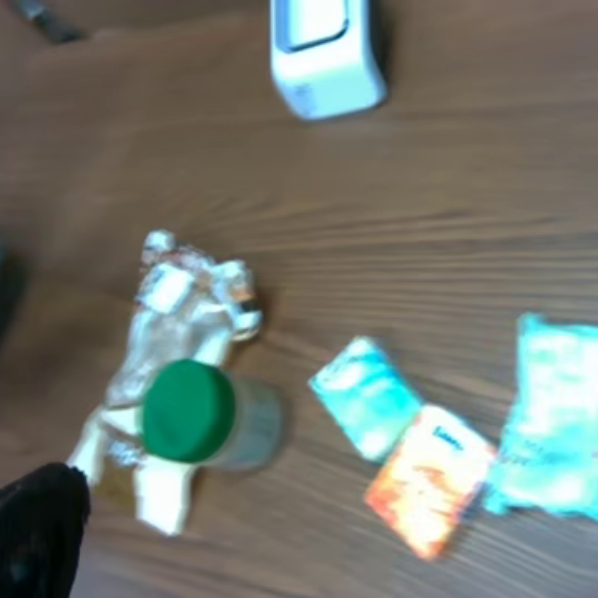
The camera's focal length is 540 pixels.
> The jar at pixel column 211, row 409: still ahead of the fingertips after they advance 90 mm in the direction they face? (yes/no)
yes
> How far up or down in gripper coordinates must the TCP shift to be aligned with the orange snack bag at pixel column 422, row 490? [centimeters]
16.2 cm down
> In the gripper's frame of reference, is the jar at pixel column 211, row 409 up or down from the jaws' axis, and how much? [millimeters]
131 mm down
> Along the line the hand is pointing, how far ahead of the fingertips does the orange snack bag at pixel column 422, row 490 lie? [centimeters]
16.7 cm
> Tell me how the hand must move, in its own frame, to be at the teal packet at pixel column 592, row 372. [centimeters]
12.8 cm right; 9.2 cm down; 18.5 cm forward
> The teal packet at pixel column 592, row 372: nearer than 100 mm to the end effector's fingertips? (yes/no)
no
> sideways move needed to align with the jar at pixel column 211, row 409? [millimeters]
94 mm left
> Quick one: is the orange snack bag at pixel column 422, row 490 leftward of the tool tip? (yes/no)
no
